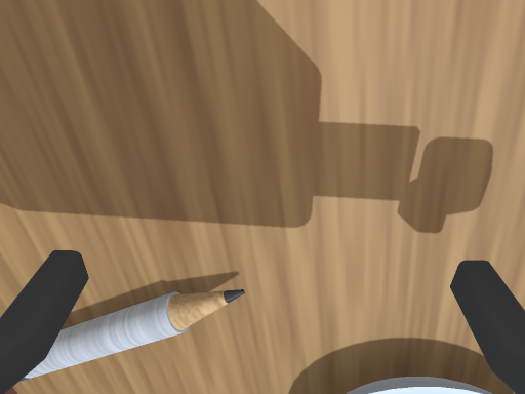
Question: I'd like the distance from the camera to the marker located at (x=131, y=327). Reply in plain English.
Answer: The marker located at (x=131, y=327) sits about 0.150 meters away.

Question: Quick one: is the marker located at (x=131, y=327) leftward of the tool tip? True or false?
Answer: True

Question: How far are the fingers' ends from the point at (x=260, y=121)? Reply in plain English.
Answer: Looks like 0.044 meters.

Question: What's the horizontal offset of the point at (x=109, y=240) from the tool tip in this view? Reply in plain English.
Answer: I'd say 0.059 meters left.

Question: Question for the scene: gripper goes 0.04 meters ahead in its facing direction — is the point at (x=218, y=190) still beyond it? True or false?
Answer: False

Question: Along the approach direction, how far is the point at (x=109, y=240) past the fingertips? Reply in plain English.
Answer: About 0.027 meters along the axis.

Question: Need the left-right offset of the point at (x=218, y=190) wrt the fingertips. Reply in plain English.
Answer: 0.017 meters left, roughly.

